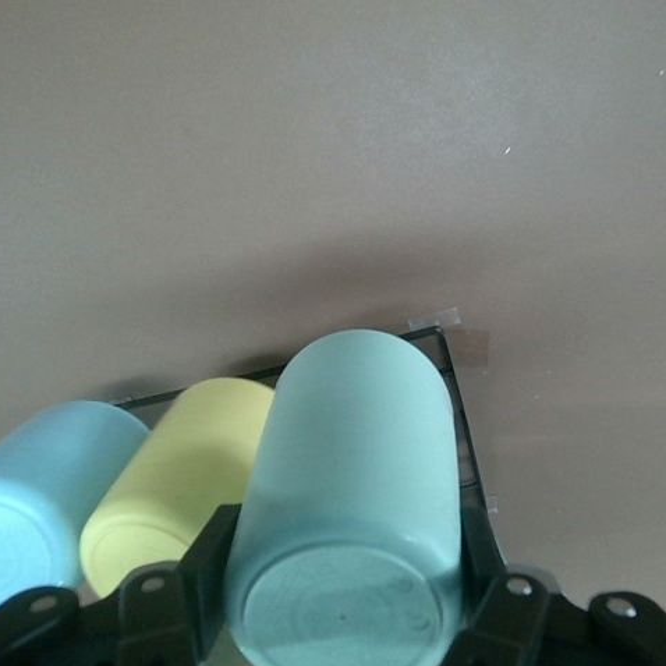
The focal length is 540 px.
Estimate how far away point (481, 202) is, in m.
0.31
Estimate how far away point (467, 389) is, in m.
0.34
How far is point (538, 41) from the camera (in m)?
0.28
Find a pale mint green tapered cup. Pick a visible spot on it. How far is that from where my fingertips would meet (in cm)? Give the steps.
Where the fingertips would meet: at (355, 532), depth ≈ 16.4 cm
Pale mint green tapered cup: at (346, 571), depth ≈ 12.1 cm
Ahead = object depth - fingertip depth = 12.1 - 16.4 = -4.3 cm
Right of the fingertips ≈ 0.1 cm
Down from the fingertips ≈ -0.7 cm
Total distance = √(ahead² + right² + down²) = √((-4.3)² + 0.1² + (-0.7)²) = 4.4 cm
